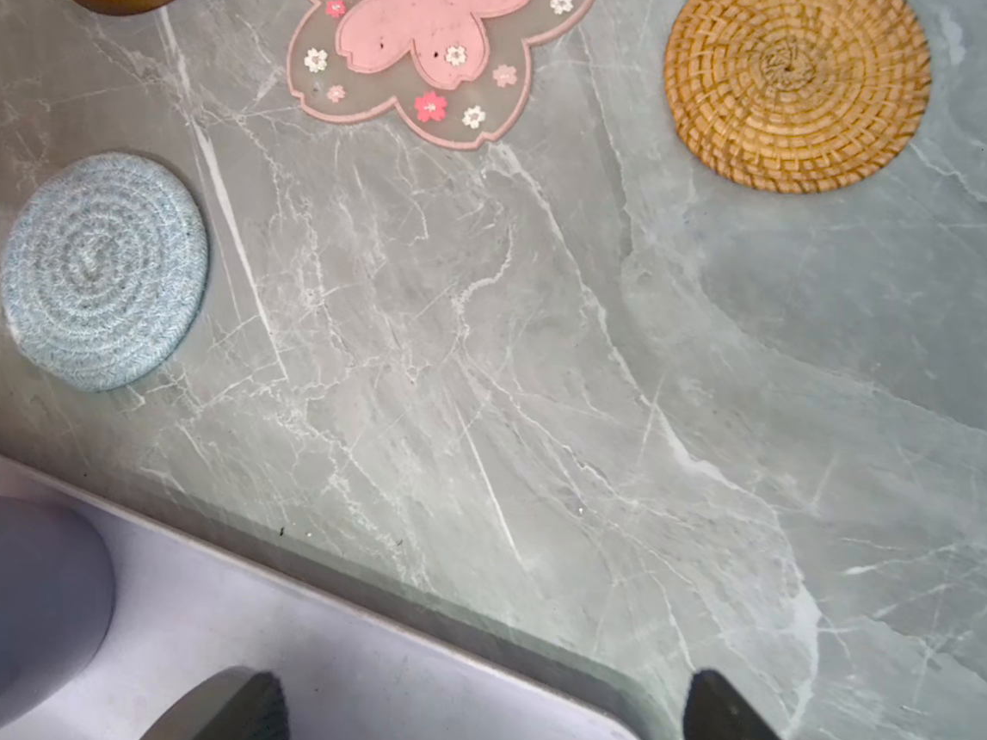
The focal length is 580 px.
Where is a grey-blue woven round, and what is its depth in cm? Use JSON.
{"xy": [104, 252], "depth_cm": 27.7}
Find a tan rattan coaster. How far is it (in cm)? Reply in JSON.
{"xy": [798, 45], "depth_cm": 24.7}
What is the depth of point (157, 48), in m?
0.297
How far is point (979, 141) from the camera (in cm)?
23.7
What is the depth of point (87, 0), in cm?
29.7
